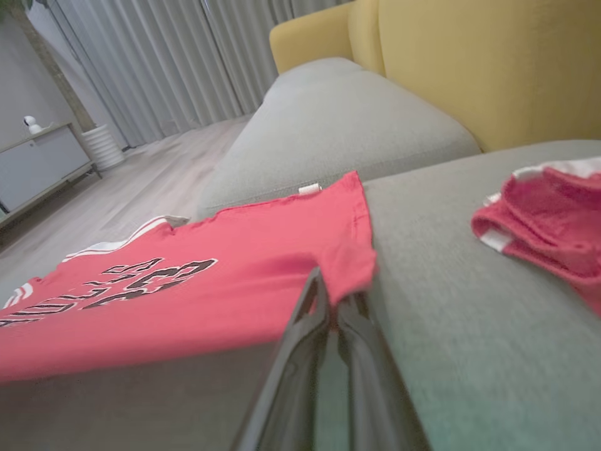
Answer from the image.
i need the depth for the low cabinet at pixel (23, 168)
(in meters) Maybe 2.204m.
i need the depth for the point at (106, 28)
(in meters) Maybe 3.325m.
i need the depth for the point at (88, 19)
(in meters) Maybe 3.288m.
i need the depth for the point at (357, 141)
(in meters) Maybe 0.573m.
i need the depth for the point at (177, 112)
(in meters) Maybe 3.728m.
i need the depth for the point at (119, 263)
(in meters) Maybe 0.343m.
